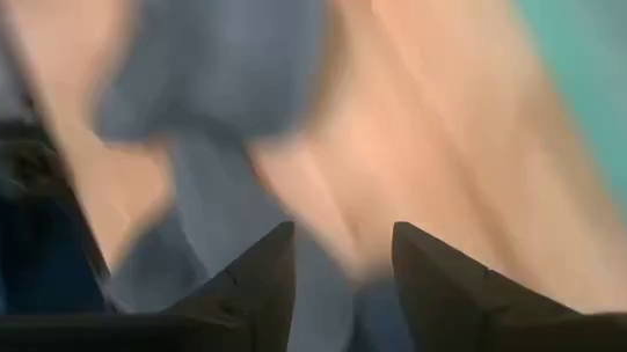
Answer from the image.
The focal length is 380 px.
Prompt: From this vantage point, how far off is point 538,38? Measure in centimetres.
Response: 24.1 cm.

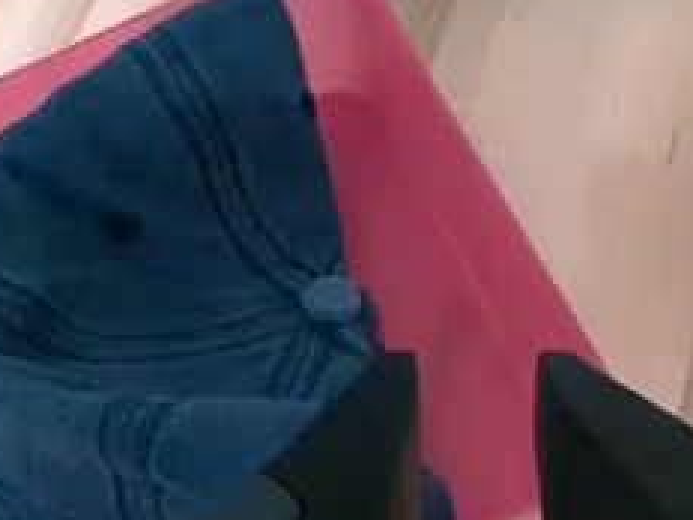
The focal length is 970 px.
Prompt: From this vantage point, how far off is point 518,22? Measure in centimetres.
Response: 36.1 cm.

